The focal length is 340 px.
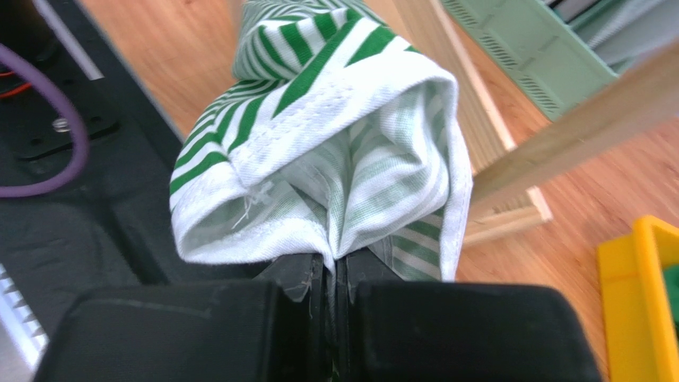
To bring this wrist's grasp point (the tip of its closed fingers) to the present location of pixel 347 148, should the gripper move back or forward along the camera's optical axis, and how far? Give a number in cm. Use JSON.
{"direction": "back", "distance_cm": 4.1}

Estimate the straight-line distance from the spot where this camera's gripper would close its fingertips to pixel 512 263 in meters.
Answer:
0.27

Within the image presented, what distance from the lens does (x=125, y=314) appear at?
0.03 m

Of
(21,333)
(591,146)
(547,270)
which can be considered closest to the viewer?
(591,146)

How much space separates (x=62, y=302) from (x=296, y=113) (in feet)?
0.72

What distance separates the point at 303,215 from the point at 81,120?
0.796 feet

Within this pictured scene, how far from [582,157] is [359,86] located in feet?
0.48

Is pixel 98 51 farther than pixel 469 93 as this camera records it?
No

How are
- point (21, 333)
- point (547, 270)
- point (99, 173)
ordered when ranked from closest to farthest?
1. point (21, 333)
2. point (99, 173)
3. point (547, 270)

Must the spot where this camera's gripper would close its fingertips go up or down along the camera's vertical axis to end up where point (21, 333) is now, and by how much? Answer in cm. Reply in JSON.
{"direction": "down", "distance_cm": 6.9}

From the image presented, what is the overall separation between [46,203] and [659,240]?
0.56 metres

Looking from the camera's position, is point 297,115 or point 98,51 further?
point 98,51

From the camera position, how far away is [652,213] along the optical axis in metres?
0.45

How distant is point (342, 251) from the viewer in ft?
0.34

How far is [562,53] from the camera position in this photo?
41.8 cm

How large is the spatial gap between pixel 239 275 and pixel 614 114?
0.794 ft

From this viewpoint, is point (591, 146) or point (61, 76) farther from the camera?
point (61, 76)

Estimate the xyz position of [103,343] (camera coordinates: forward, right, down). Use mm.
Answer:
(31, -21, 14)

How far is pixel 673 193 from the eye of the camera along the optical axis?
48.7 centimetres

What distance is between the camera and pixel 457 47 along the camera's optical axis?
0.38 metres

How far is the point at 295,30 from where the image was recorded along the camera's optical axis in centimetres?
12.5

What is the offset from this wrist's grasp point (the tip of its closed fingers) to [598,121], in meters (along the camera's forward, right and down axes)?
(0.000, 0.117, -0.047)

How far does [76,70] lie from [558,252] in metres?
0.50

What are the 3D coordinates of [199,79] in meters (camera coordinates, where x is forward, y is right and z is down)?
(0.323, -0.128, -0.105)

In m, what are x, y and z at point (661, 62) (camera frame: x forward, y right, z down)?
(0.128, 0.123, -0.048)

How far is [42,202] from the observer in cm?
23.5

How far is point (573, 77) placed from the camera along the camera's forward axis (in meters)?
0.42
